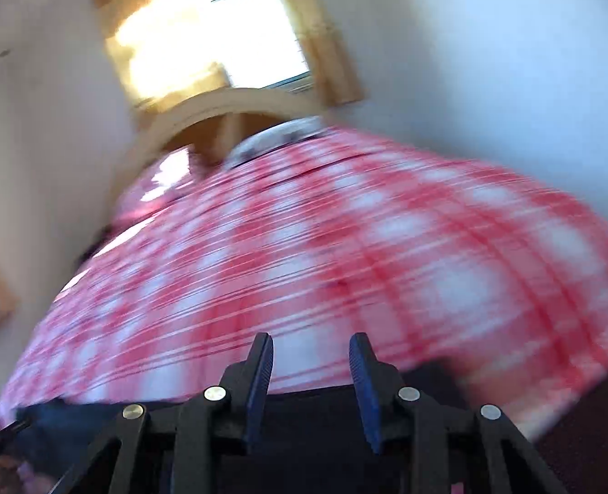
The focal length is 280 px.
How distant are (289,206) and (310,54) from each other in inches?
57.75

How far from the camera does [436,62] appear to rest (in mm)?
1356

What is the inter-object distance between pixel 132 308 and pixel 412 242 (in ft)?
2.023

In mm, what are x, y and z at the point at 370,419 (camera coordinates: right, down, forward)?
(20, 52, 72)

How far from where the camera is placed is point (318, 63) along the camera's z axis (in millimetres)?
1614

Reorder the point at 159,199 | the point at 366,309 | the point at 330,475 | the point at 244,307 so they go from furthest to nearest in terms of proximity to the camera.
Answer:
the point at 159,199
the point at 244,307
the point at 366,309
the point at 330,475

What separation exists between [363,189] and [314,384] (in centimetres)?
52.1

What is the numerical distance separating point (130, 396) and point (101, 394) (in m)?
0.092

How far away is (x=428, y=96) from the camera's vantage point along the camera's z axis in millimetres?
1614

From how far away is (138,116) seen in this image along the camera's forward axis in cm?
161.6

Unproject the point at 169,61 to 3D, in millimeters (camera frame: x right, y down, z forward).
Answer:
(-943, -1323, 1490)

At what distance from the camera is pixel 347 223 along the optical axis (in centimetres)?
52.0

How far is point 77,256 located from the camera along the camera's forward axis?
1853 mm

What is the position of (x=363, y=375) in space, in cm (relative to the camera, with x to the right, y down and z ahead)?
(2.0, 4.4, 8.8)

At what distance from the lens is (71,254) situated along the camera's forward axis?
1790 millimetres

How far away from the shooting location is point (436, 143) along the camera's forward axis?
5.836 ft

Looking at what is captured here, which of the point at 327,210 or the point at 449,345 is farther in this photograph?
the point at 327,210

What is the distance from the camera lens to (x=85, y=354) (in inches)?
18.45

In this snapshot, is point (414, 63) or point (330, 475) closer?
point (330, 475)

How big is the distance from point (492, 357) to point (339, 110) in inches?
75.92

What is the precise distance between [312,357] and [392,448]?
0.699 feet

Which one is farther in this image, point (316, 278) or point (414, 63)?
point (414, 63)

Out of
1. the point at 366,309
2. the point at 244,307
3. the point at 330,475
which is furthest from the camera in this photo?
the point at 244,307
